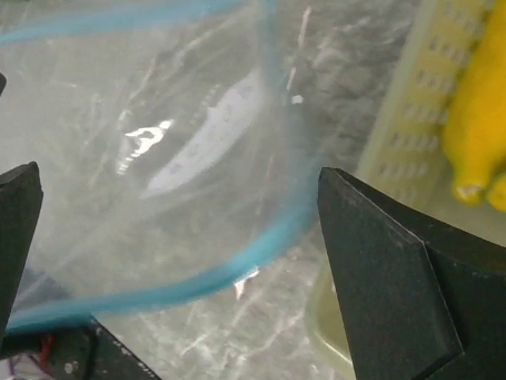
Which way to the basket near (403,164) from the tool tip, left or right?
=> Right
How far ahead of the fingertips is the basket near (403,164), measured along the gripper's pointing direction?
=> 50 millimetres
